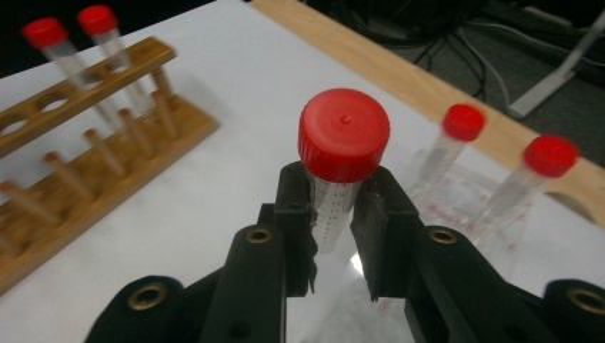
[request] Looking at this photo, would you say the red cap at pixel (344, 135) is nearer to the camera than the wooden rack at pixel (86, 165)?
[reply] yes
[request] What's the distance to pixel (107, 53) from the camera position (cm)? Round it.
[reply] 25
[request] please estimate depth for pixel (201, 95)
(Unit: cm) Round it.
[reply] 37
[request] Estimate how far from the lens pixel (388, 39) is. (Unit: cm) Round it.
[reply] 150
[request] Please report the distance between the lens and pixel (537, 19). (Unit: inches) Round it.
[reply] 65
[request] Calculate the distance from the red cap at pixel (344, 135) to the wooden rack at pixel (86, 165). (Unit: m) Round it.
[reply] 0.31
